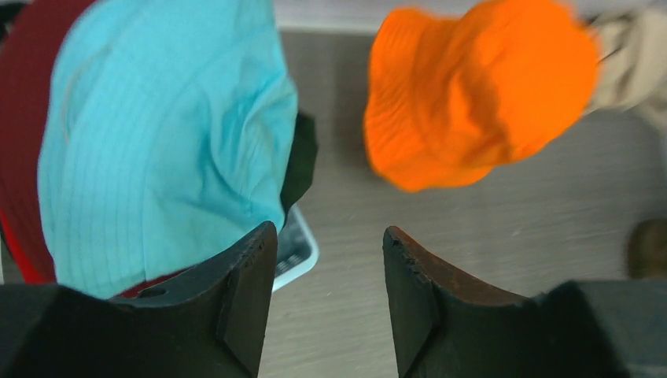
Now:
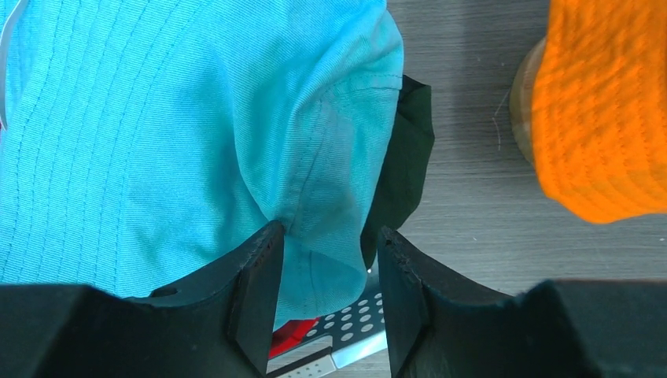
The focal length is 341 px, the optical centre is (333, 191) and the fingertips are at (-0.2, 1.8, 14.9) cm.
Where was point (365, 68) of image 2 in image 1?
[278, 103]
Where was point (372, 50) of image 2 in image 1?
[281, 93]
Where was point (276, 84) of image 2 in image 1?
[233, 111]
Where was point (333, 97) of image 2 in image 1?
[262, 118]
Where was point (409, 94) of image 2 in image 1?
[301, 123]
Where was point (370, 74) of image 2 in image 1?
[281, 106]
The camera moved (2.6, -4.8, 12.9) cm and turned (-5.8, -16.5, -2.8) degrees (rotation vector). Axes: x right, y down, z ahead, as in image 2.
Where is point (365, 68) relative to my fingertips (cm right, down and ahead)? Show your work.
Same point in image 1: (278, 103)
Lens distortion: small
Corrected for the turn = (278, 103) rotated by (5.8, 16.5, 2.8) degrees = (382, 65)
Shift in x = 382 - 365 = 17 px
Pixels from centre = 382 - 333 = 49 px
Depth = (focal length * move right - pixels from centre * move ahead) / shift = (341 * 2.6 - 49 * 12.9) / 17 = (886.6 - 632.1) / 17 = 254.5 / 17 = 15.0 cm
Right of the camera = (x - centre x) * depth / focal length = (365 - 333) * 15.0 / 341 = 1.4 cm
Down from the camera = (y - centre y) * depth / focal length = (68 - 191) * 15.0 / 341 = -5.4 cm
Offset = (right, down, depth) - fingertips = (1.4, -5.4, 15.0) - (-0.2, 1.8, 14.9) = (1.6, -7.2, 0.1) cm
Would the fingertips close on that exact spot? no
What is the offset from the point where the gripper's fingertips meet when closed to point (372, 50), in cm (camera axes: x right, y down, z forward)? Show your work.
Same point in image 1: (281, 93)
Lens distortion: small
Corrected for the turn = (281, 93) rotated by (5.8, 16.5, 2.8) degrees = (386, 54)
Shift in x = 386 - 372 = 14 px
Pixels from centre = 386 - 333 = 53 px
Depth = (focal length * move right - pixels from centre * move ahead) / shift = (341 * 2.6 - 53 * 12.9) / 14 = (886.6 - 683.7) / 14 = 202.9 / 14 = 14.5 cm
Right of the camera = (x - centre x) * depth / focal length = (372 - 333) * 14.5 / 341 = 1.7 cm
Down from the camera = (y - centre y) * depth / focal length = (50 - 191) * 14.5 / 341 = -6.0 cm
Offset = (right, down, depth) - fingertips = (1.7, -6.0, 14.5) - (-0.2, 1.8, 14.9) = (1.9, -7.8, -0.4) cm
Would the fingertips close on that exact spot? no
